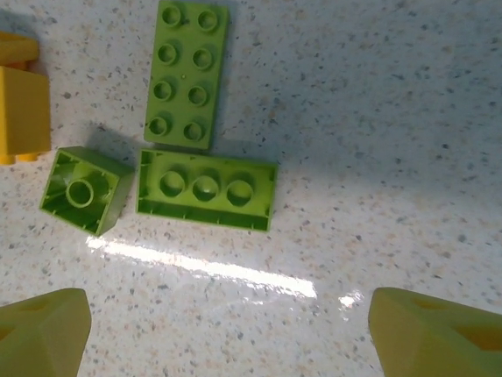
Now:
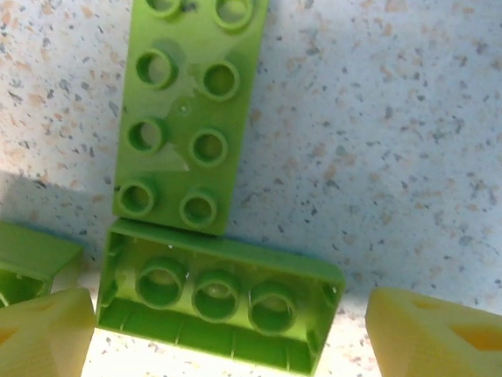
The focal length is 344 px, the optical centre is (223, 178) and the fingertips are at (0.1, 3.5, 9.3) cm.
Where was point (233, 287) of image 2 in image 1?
[215, 179]
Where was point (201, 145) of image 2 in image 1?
[193, 95]
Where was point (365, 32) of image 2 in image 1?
[285, 32]
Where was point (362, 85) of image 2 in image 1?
[286, 61]
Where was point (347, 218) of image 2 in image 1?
[284, 143]
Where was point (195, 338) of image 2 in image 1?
[195, 215]
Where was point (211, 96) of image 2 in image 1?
[197, 67]
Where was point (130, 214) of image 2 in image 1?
[154, 136]
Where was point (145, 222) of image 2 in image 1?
[162, 143]
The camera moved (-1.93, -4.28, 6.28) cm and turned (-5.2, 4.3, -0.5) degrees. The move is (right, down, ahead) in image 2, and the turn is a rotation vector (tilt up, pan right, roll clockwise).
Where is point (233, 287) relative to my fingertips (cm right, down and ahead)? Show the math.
Same point in image 1: (215, 179)
Lens distortion: small
Corrected for the turn = (215, 179) rotated by (5.2, -4.3, 0.5) degrees = (189, 147)
Shift in y = 147 - 287 = -140 px
Pixels from centre = 147 - 178 = -31 px
Depth = (focal length · move down - pixels from centre · move ahead) / shift = (344 · (-4.28) - (-31) · 6.28) / (-140) = (-1472.32 - (-194.68)) / (-140) = -1277.64 / (-140) = 9.1 cm
Right of the camera = (x - centre x) · depth / focal length = (233 - 223) · 9.1 / 344 = 0.3 cm
Down from the camera = (y - centre y) · depth / focal length = (287 - 178) · 9.1 / 344 = 2.9 cm
Offset = (right, down, depth) - fingertips = (0.3, 2.9, 9.1) - (0.1, 3.5, 9.3) = (0.2, -0.6, -0.2) cm
If I closed now, would that point be between the fingertips? yes
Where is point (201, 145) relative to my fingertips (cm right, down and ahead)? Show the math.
Same point in image 1: (193, 95)
Lens distortion: small
Corrected for the turn = (193, 95) rotated by (5.2, -4.3, 0.5) degrees = (166, 60)
Shift in y = 60 - 145 = -85 px
Pixels from centre = 60 - 178 = -118 px
Depth = (focal length · move down - pixels from centre · move ahead) / shift = (344 · (-4.28) - (-118) · 6.28) / (-85) = (-1472.32 - (-741.04)) / (-85) = -731.28 / (-85) = 8.6 cm
Right of the camera = (x - centre x) · depth / focal length = (201 - 223) · 8.6 / 344 = -0.5 cm
Down from the camera = (y - centre y) · depth / focal length = (145 - 178) · 8.6 / 344 = -0.8 cm
Offset = (right, down, depth) - fingertips = (-0.5, -0.8, 8.6) - (0.1, 3.5, 9.3) = (-0.6, -4.3, -0.7) cm
If I closed now, would that point be between the fingertips? no
